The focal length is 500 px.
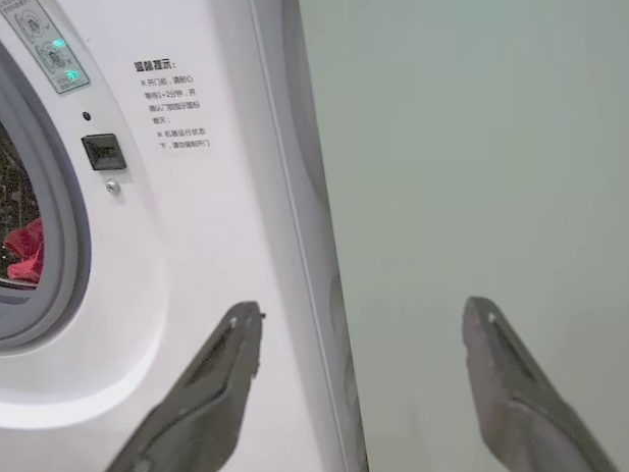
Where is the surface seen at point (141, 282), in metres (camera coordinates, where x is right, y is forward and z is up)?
(-0.124, 0.366, -0.035)

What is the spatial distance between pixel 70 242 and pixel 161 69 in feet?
0.542

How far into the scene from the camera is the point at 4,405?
0.496 meters

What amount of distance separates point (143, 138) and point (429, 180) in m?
0.159

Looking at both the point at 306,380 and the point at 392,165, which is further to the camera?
the point at 306,380

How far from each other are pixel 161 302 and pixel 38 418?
9.06 inches

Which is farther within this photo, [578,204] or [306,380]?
[306,380]

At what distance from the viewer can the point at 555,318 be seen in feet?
0.964

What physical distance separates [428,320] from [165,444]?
0.262m

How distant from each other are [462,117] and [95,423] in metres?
0.404

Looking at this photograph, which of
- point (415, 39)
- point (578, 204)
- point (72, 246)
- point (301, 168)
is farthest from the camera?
point (72, 246)

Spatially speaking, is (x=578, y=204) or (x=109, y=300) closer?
(x=578, y=204)

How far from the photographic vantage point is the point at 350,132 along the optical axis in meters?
0.259

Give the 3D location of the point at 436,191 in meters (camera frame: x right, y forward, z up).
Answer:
(0.067, 0.266, 0.024)

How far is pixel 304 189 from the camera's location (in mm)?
300

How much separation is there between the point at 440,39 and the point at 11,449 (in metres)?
0.552

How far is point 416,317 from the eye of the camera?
0.314 m

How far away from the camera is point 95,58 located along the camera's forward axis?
0.262 m

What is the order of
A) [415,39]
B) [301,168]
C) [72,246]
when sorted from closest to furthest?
[415,39] → [301,168] → [72,246]

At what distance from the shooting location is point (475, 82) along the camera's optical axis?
0.233m

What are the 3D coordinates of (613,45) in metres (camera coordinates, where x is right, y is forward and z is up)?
(0.135, 0.211, 0.087)

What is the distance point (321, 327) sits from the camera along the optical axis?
1.155 ft

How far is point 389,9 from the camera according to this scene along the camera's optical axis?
224mm
